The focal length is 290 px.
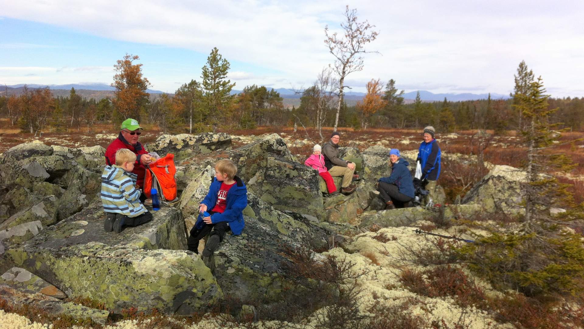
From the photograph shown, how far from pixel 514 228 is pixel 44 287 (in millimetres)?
7117

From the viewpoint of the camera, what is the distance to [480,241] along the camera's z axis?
181 inches

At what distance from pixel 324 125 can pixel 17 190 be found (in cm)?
6169

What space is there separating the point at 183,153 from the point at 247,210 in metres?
5.20

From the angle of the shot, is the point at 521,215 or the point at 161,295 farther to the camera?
the point at 521,215

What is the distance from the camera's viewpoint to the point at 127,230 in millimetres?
4312

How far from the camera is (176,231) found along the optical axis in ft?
16.2

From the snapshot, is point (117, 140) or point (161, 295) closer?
point (161, 295)

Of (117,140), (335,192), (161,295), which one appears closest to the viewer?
(161,295)

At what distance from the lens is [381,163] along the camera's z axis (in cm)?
1065

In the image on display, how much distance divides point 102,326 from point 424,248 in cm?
520

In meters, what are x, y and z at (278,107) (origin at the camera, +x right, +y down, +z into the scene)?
(-2.89, -12.47, 64.44)

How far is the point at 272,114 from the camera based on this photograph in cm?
6700

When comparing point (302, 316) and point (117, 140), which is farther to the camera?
point (117, 140)

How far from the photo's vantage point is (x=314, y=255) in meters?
4.87

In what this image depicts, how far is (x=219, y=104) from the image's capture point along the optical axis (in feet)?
129

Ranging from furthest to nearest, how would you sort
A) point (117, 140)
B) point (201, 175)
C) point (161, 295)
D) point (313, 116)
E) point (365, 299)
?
1. point (313, 116)
2. point (201, 175)
3. point (117, 140)
4. point (365, 299)
5. point (161, 295)

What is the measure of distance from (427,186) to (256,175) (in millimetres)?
5322

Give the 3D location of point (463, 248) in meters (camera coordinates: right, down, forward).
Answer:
(2.67, 1.30, 4.59)

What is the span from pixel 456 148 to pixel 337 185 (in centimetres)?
1441

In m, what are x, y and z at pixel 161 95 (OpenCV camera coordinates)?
(-24.82, -13.21, 56.28)

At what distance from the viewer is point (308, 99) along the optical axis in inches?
1930

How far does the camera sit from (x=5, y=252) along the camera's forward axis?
3.97m
